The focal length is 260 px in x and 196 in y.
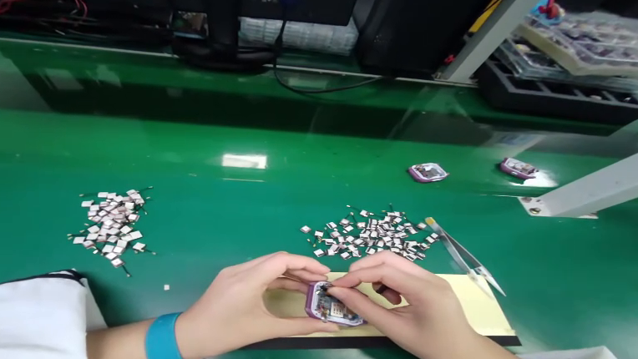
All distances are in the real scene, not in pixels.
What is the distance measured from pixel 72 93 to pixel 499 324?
3.111ft

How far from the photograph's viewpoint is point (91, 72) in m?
0.59

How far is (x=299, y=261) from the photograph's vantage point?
0.543ft

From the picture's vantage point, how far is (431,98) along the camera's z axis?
2.312ft

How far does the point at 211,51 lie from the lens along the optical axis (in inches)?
22.43

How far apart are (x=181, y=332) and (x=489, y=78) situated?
2.473 feet

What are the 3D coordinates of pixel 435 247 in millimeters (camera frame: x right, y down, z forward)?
(127, 103, 302)

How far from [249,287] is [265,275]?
14 millimetres

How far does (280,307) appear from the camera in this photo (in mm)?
204

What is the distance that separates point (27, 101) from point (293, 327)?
0.89 metres

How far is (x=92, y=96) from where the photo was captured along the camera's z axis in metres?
0.61

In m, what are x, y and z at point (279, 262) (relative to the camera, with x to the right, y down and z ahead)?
(-0.026, 0.072, 0.158)

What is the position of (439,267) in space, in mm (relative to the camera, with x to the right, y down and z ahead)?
(126, 125, 284)

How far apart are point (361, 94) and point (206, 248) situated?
1.658 ft

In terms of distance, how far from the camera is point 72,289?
135 millimetres

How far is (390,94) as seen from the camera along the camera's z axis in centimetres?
66.6

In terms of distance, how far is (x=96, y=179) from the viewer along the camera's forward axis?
0.60 meters
